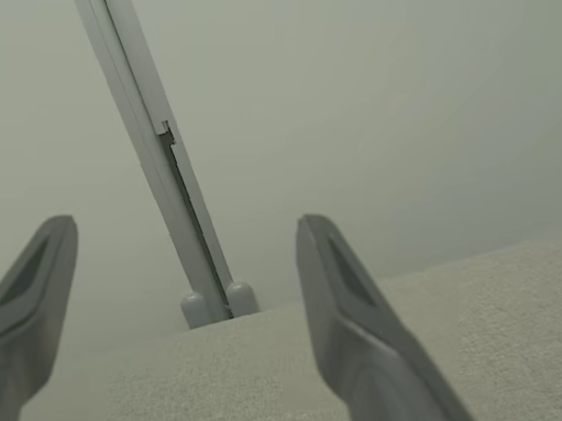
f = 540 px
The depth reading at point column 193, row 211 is 771 mm.
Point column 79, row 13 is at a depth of 644 mm.
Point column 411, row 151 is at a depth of 739 mm.
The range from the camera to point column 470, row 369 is 348 mm.
